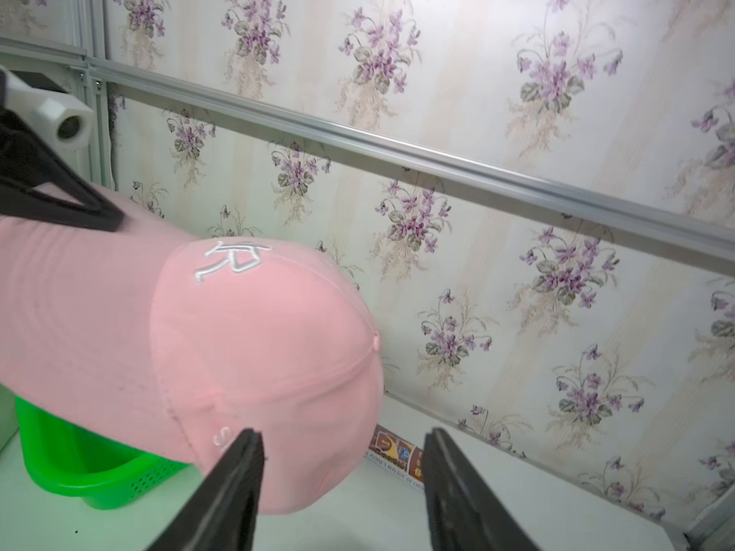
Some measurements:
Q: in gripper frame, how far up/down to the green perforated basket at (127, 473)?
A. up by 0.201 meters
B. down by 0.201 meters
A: B
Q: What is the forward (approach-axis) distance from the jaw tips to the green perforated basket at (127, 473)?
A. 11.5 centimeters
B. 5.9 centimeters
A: A
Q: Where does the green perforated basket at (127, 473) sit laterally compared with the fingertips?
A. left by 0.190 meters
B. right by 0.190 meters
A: A
